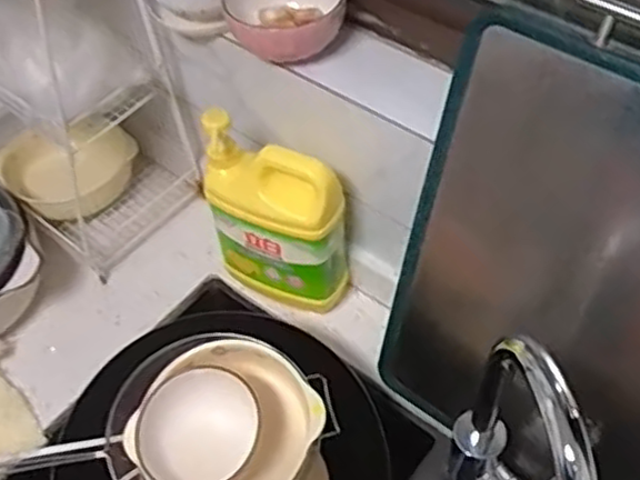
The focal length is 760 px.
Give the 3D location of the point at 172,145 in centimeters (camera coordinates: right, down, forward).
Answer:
(-20.1, -12.9, 104.4)

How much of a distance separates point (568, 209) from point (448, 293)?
0.480ft

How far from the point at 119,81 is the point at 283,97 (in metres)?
0.193

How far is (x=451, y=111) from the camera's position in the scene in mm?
629

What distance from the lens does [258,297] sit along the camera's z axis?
90.6cm

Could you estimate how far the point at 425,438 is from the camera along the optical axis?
814mm

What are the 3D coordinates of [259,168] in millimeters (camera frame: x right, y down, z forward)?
(-61, -72, 766)

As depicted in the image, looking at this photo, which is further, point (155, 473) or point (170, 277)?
point (170, 277)

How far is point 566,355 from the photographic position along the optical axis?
675mm

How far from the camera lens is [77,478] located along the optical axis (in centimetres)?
76.1

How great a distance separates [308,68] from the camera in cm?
75.0

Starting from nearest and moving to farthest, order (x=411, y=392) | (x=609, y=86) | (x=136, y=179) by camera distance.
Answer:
(x=609, y=86)
(x=411, y=392)
(x=136, y=179)

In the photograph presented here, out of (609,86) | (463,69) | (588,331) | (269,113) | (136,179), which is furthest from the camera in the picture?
(136,179)

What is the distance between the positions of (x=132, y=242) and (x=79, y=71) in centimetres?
24.2

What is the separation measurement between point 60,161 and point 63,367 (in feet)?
0.991

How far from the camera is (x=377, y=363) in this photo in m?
0.825

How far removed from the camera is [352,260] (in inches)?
34.39

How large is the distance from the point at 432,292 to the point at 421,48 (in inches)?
9.42

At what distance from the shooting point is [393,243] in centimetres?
83.4

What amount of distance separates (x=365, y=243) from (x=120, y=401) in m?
0.313

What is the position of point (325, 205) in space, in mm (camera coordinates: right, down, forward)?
(5, -35, 753)

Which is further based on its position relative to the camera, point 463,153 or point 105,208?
point 105,208

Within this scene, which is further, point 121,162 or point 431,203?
point 121,162
